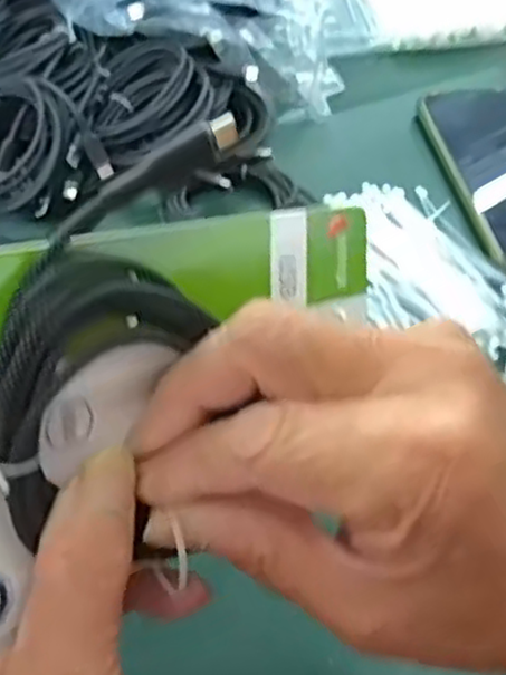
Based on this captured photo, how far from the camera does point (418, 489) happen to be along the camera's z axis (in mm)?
192

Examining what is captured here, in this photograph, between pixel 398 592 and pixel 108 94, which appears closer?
pixel 398 592

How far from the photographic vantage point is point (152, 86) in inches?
21.77

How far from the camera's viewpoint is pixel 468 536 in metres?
0.197

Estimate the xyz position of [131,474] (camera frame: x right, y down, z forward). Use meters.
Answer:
(-0.033, 0.037, 0.226)

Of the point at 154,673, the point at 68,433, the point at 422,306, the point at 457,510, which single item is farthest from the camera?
the point at 422,306

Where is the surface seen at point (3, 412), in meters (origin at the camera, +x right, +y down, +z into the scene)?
(-0.060, 0.018, 0.202)

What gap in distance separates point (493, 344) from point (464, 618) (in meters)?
0.288

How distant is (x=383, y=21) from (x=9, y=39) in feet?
0.952

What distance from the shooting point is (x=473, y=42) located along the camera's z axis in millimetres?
660

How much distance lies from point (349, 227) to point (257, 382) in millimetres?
87

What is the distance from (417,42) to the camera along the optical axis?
2.141ft

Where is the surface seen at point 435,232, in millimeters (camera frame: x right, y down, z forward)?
(114, -66, 528)

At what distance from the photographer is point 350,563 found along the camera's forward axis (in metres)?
0.218

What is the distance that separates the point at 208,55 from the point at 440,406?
41.7 centimetres

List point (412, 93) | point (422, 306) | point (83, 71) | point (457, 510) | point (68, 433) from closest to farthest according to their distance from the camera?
point (457, 510), point (68, 433), point (422, 306), point (83, 71), point (412, 93)

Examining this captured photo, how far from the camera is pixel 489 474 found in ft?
0.643

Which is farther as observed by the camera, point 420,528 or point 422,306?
point 422,306

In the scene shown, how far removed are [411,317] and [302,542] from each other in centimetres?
28.6

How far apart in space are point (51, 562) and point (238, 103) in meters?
0.429

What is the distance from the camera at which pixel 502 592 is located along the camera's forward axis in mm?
206

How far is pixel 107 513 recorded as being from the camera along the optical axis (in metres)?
0.218

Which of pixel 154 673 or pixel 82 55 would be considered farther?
pixel 82 55
